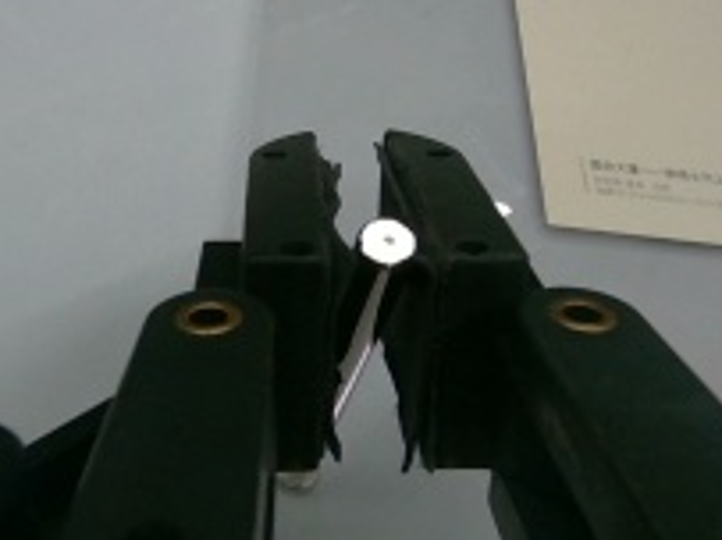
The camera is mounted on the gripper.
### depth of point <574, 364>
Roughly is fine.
about 7 cm

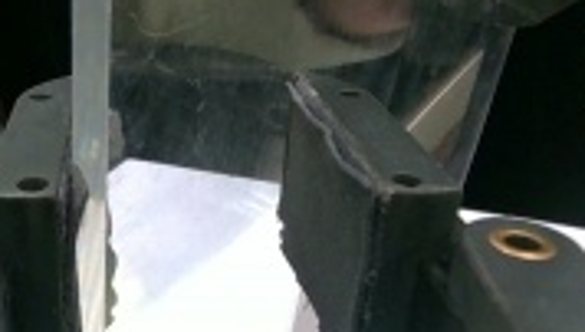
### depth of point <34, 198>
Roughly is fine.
about 8 cm

